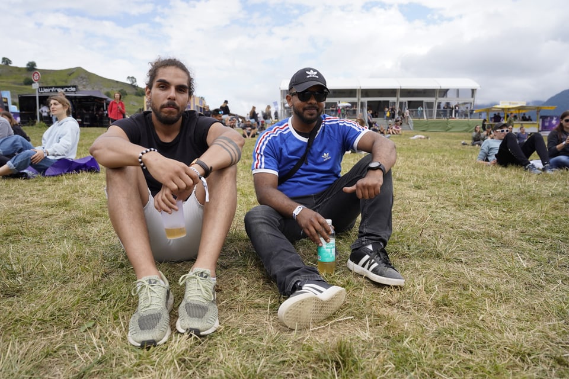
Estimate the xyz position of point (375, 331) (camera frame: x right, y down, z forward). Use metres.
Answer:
(0.48, 0.75, 1.91)

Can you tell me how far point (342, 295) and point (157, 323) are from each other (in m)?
1.01

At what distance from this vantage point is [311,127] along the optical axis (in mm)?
3145

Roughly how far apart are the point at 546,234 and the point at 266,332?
119 inches

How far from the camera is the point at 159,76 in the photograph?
2.60 m

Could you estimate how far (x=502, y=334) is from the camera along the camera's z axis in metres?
1.85

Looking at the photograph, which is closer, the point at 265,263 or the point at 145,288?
the point at 145,288

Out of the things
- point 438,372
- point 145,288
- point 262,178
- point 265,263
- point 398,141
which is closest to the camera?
point 438,372

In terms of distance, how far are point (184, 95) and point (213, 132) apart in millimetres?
342

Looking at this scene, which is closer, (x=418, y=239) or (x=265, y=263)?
(x=265, y=263)

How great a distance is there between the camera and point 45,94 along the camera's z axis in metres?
28.8

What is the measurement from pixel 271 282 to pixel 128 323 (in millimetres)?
954

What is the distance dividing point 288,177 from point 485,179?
471 cm

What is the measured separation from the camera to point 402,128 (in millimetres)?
34438

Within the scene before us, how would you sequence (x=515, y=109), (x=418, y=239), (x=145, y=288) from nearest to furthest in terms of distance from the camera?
(x=145, y=288)
(x=418, y=239)
(x=515, y=109)

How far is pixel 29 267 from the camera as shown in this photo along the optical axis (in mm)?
2727

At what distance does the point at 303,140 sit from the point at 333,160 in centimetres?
32

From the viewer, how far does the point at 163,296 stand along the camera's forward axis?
204 centimetres

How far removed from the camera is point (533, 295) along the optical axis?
7.57 ft

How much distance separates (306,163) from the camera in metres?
3.11

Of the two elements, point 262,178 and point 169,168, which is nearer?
point 169,168

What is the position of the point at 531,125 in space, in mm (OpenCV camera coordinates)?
(17163, -4419, 25250)

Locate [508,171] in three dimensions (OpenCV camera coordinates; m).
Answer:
(4.39, -0.35, 7.12)
